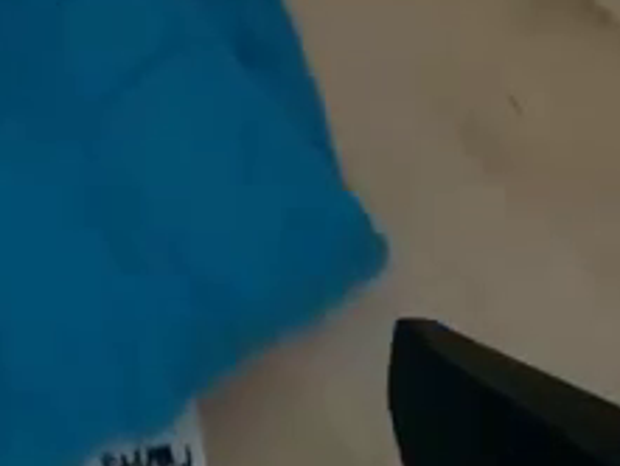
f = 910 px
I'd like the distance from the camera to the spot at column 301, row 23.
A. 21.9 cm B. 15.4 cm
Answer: A
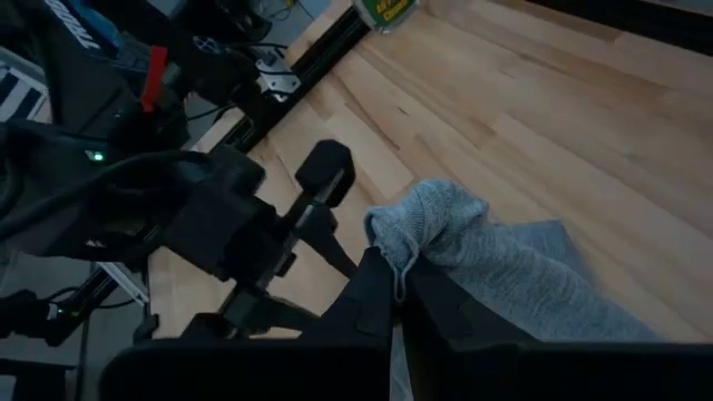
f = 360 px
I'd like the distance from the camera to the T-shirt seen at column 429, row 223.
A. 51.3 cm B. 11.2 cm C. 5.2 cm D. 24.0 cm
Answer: B
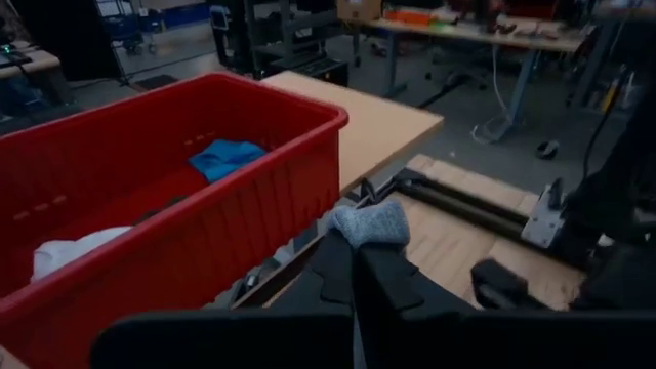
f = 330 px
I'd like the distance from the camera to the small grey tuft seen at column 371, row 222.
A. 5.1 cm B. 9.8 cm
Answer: B
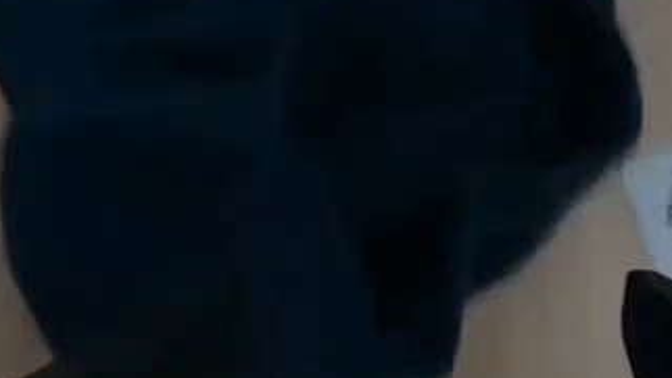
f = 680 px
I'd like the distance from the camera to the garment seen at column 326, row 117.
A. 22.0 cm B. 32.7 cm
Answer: A
